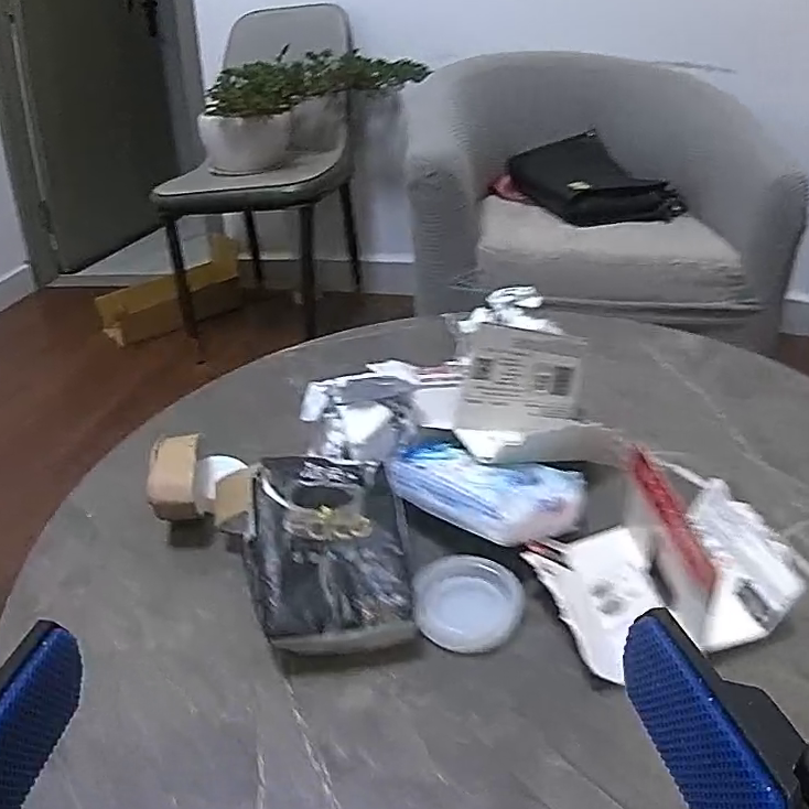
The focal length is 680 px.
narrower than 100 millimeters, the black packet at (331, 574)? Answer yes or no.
yes

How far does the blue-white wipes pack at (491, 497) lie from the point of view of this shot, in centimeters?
It's about 26.1 centimeters away.

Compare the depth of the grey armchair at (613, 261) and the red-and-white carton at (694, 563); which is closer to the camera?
That would be the red-and-white carton.

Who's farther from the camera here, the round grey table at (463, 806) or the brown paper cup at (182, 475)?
The brown paper cup lies farther out.

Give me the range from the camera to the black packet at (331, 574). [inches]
Approximately 9.2 inches.

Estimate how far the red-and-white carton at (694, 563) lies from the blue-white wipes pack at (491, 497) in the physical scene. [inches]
~3.3 inches

